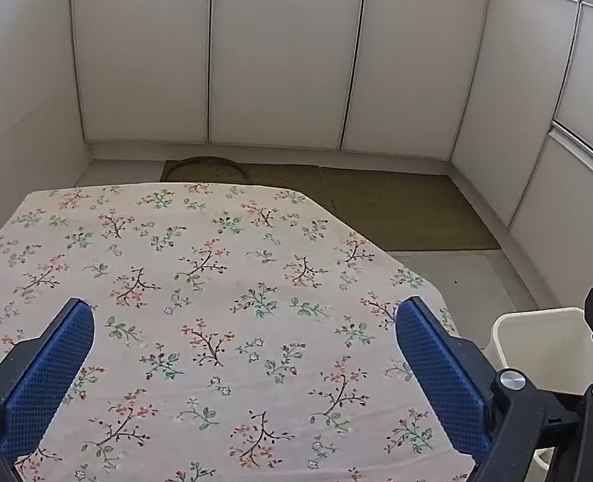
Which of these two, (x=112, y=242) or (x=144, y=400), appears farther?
(x=112, y=242)

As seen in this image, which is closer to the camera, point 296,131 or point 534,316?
point 534,316

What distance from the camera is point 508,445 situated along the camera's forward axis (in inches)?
2.12

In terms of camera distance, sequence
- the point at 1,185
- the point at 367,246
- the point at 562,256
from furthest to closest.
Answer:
the point at 562,256 > the point at 1,185 > the point at 367,246

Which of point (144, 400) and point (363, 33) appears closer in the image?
point (144, 400)

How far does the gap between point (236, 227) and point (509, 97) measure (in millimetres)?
858

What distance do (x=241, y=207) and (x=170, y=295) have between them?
18.4cm

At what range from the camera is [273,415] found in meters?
0.315

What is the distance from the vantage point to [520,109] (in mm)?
825

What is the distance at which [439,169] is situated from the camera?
1256mm

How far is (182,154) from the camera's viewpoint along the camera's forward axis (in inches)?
43.95

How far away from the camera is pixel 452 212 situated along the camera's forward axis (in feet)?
3.664

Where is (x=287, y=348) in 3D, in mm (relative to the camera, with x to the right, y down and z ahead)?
(-8, 111, 375)

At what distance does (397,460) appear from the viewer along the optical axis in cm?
29.0

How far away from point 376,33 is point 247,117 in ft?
1.478

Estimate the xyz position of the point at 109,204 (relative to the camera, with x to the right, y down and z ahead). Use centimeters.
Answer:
(-26.9, -4.9, 48.9)

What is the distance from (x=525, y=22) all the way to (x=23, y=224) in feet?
3.928

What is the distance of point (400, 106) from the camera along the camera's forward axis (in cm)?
106.8

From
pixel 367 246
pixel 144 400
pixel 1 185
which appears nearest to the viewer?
pixel 144 400

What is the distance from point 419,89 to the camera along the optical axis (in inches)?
40.83

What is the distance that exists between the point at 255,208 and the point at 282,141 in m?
0.625

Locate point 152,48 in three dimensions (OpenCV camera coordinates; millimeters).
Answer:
(-382, -519, 863)

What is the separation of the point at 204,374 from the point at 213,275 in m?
0.129
